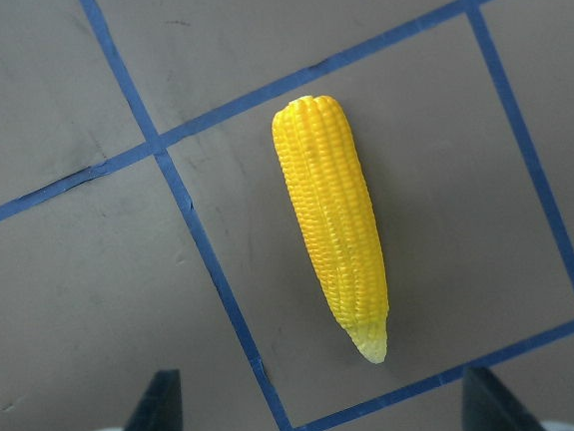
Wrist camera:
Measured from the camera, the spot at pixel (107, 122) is 0.365 m away.
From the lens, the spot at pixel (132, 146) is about 0.367 m away.
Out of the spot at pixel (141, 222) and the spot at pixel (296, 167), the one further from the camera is the spot at pixel (141, 222).
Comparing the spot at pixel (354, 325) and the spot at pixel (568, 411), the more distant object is the spot at pixel (568, 411).
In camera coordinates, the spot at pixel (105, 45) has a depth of 0.359 m.
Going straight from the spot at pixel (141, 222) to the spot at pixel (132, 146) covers 0.062 m.
